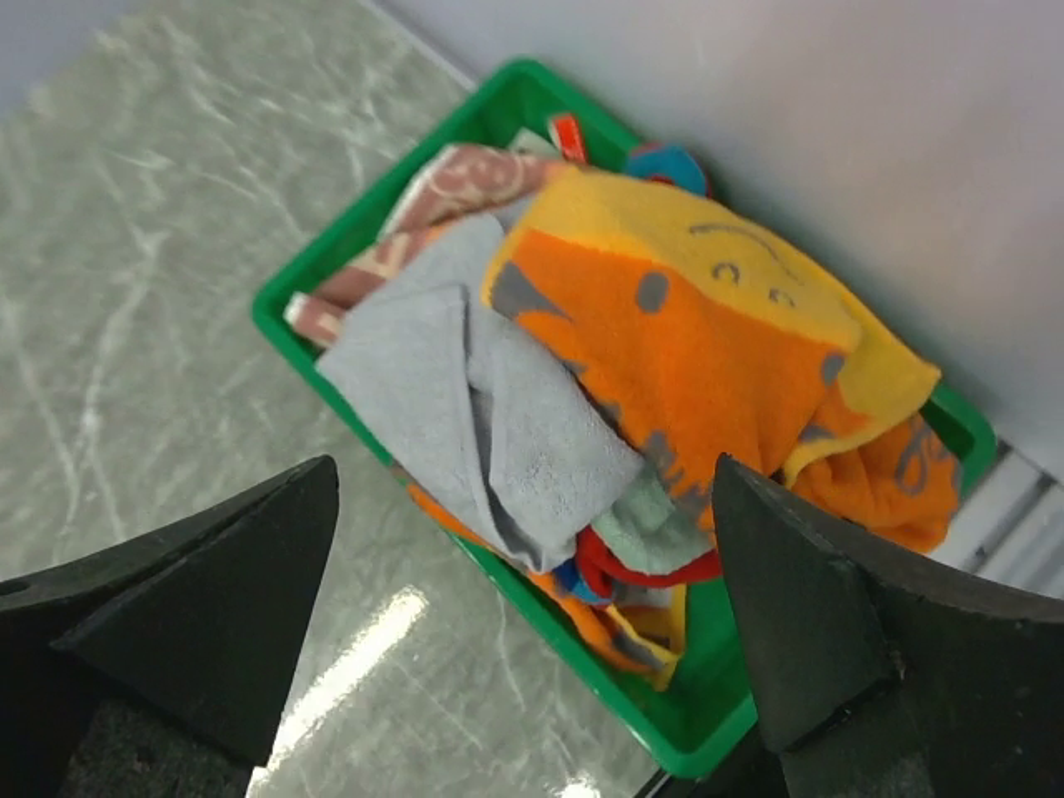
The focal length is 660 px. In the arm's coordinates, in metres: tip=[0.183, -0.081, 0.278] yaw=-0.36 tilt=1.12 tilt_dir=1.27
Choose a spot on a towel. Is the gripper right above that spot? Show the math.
Towel: at (707, 336)
Spot straight below the gripper: (572, 513)
Gap right in the image ~ 0.060 m
Gap up in the image ~ 0.076 m
Image right, in the arm's axes = (cos(yaw), sin(yaw)) = (cos(-0.36), sin(-0.36)) = (0.936, -0.352)
Image up, in the arm's axes = (-sin(yaw), cos(yaw)) = (0.352, 0.936)
Move = gap right * image right + gap up * image up = 0.060 * (0.936, -0.352) + 0.076 * (0.352, 0.936) = (0.083, 0.050) m
Target = tip + move = (0.183, -0.081) + (0.083, 0.050) = (0.266, -0.031) m
Distance to move = sqrt(0.083**2 + 0.050**2) = 0.097 m
Lined up (within 0.02 m)? 0.097 >= 0.02, so no
